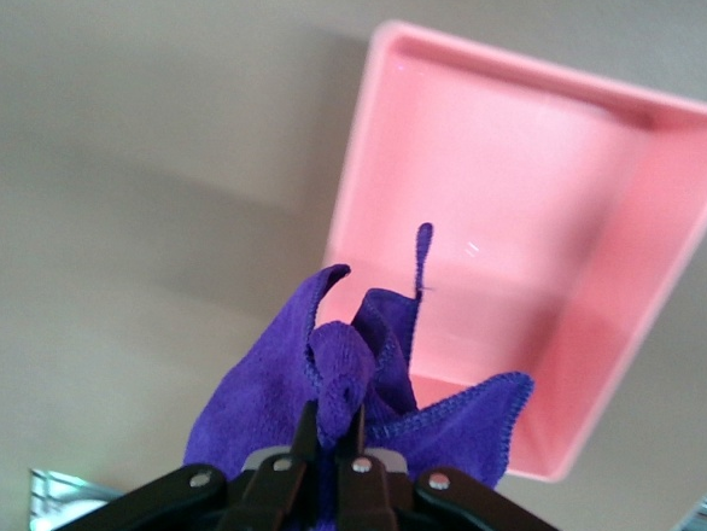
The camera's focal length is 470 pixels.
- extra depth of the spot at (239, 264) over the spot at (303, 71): 7.8 cm
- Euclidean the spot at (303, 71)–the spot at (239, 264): 18.7 cm
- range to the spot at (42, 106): 40.3 cm
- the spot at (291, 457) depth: 12.2 cm
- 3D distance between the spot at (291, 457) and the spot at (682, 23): 41.1 cm
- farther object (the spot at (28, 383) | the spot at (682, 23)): The spot at (28, 383)
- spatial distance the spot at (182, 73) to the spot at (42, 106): 13.0 cm
